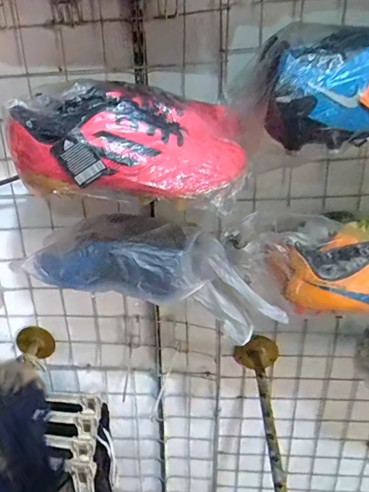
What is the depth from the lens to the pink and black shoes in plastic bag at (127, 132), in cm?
46.0
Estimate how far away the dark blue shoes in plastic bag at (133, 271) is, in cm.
54.0
